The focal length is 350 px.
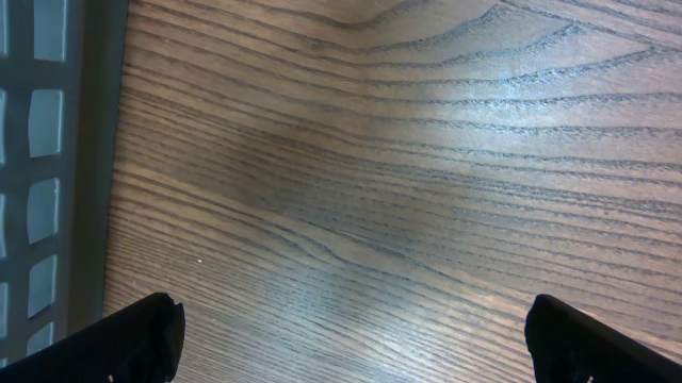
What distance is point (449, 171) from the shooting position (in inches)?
6.46

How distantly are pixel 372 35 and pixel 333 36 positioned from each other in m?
0.018

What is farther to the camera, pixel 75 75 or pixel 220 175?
pixel 220 175

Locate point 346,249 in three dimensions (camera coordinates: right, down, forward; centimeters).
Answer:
(0.2, 3.0, 18.2)

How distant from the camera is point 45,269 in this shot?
149 mm

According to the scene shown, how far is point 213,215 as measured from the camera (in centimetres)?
18.9

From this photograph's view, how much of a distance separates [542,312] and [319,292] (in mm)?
124

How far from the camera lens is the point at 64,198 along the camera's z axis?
15.0 centimetres

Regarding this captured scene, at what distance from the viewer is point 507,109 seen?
0.504 feet

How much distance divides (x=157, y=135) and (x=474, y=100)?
0.161 metres

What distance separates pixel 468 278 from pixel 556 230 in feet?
0.155

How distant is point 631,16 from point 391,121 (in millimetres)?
104

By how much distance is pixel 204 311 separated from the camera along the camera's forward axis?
0.206 metres

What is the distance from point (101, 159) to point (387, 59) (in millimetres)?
153

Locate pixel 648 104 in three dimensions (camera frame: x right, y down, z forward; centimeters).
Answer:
(12.9, -3.7, 14.5)

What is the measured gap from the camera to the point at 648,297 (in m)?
0.163

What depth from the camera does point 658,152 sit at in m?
0.148

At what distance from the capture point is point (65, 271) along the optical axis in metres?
0.162

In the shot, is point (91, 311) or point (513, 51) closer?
point (513, 51)

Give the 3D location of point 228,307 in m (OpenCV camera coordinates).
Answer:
(-0.067, 0.068, 0.203)
